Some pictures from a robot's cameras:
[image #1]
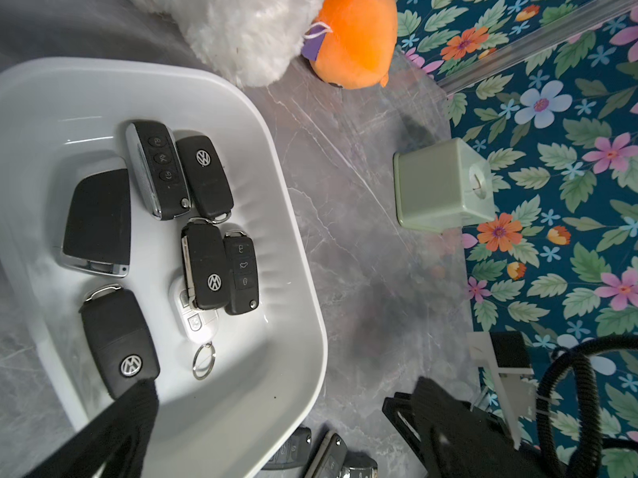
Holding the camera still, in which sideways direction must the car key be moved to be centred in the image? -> Right
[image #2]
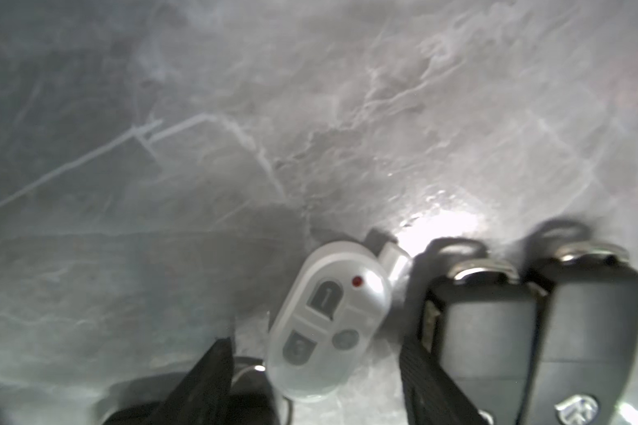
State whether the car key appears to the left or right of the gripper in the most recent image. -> Right
